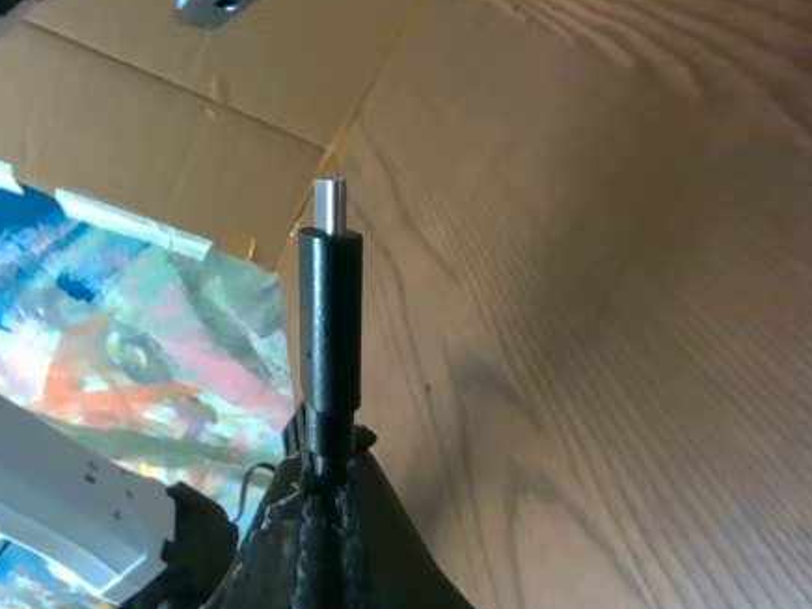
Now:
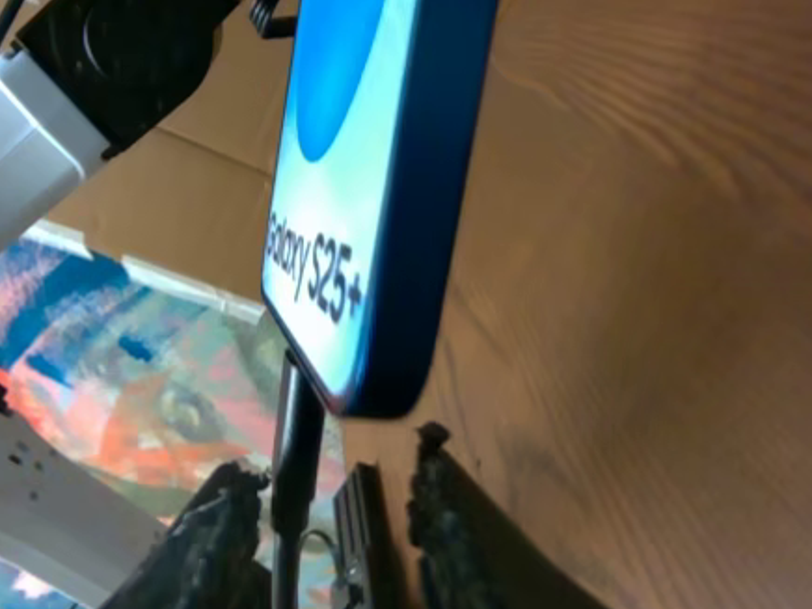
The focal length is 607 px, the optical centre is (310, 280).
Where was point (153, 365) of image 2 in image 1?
[95, 306]
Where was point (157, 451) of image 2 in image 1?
[103, 393]
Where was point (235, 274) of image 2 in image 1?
[177, 207]
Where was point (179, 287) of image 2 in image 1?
[120, 223]
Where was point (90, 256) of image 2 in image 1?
[20, 190]
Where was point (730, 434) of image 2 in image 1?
[684, 341]
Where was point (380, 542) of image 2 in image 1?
hidden
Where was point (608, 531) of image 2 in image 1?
[557, 446]
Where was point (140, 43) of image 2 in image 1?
moved
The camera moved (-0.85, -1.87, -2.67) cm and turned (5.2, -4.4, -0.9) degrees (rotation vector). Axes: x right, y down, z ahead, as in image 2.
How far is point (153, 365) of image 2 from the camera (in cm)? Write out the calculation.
Same point in image 1: (95, 306)
Lens distortion: small
With the camera's turn undone = (95, 306) rotated by (-5.2, 4.4, 0.9) degrees = (144, 357)
Disparity in x = 144 - 153 = -9 px, too small to triangulate
Depth ~ 100.8 cm
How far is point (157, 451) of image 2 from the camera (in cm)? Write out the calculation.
Same point in image 1: (103, 393)
Lens distortion: small
With the camera's turn undone = (103, 393) rotated by (-5.2, 4.4, 0.9) degrees = (148, 445)
Disparity in x = 148 - 157 = -9 px, too small to triangulate
Depth ~ 108.4 cm
